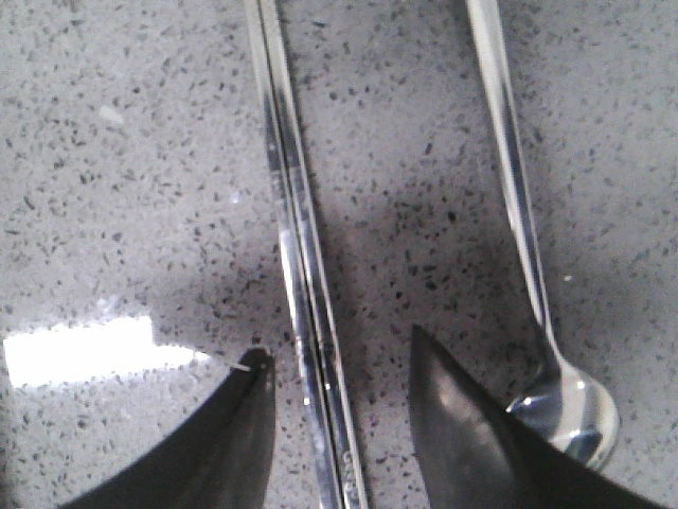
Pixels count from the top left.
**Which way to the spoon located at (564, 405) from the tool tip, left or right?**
Right

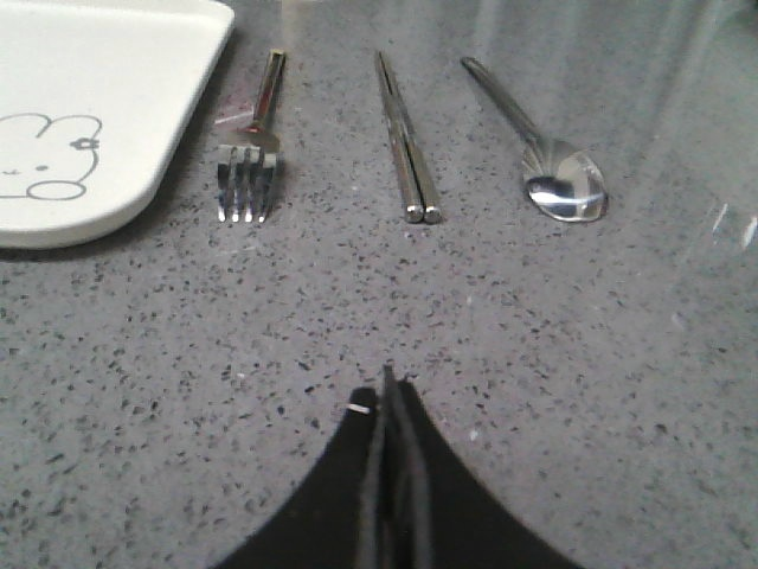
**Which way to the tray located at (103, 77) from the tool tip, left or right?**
Left

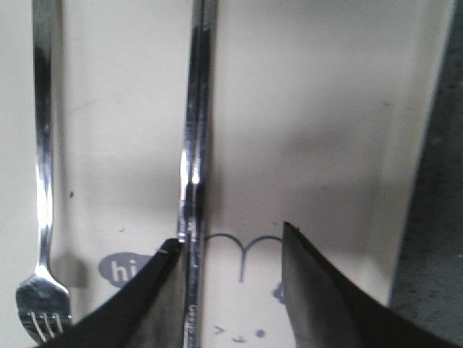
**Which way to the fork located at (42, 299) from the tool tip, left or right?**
Left

